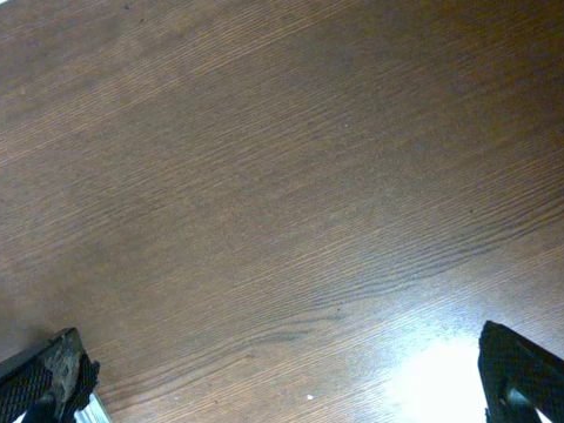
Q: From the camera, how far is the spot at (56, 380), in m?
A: Around 0.075m.
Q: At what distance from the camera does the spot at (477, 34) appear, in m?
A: Around 0.378m.
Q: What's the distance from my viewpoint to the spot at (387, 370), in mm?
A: Around 376mm.
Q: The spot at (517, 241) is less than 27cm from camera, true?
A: No.
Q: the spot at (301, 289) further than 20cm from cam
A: Yes.
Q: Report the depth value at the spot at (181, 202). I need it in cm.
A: Around 36.9cm.
